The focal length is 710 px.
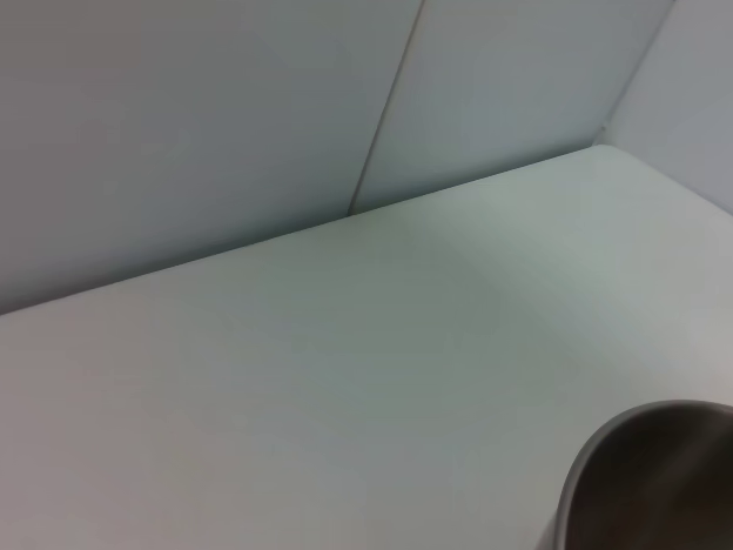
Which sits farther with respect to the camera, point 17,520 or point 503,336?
point 503,336

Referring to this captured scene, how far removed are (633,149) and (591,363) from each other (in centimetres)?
39.7

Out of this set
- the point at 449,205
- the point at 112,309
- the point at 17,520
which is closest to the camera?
the point at 17,520

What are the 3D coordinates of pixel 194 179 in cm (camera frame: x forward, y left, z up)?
(39.6, 9.5, 5.3)

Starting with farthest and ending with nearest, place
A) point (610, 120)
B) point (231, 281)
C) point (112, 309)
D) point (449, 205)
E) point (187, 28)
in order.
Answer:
point (610, 120), point (449, 205), point (231, 281), point (112, 309), point (187, 28)

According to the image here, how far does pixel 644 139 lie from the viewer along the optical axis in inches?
30.26

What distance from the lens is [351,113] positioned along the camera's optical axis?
17.96 inches

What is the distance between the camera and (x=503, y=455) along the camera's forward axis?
37.6 cm

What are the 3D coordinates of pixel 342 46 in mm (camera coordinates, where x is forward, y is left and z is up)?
(413, 14, 131)

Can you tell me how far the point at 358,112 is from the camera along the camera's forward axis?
46.0 cm

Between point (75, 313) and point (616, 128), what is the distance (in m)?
0.618

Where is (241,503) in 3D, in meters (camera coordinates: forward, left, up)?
(0.308, 0.054, -0.098)

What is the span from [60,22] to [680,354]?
431mm

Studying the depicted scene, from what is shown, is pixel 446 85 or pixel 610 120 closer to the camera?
pixel 446 85

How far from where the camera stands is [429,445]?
0.365m

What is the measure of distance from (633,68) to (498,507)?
0.553 m

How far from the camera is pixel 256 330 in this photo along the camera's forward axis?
1.290 feet

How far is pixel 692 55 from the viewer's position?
0.715 metres

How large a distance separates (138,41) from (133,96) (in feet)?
0.089

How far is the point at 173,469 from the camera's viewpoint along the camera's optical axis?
31.1 cm

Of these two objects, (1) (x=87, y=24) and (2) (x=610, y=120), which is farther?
(2) (x=610, y=120)

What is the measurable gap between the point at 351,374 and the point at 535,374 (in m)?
0.120

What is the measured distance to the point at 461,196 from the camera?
589 mm
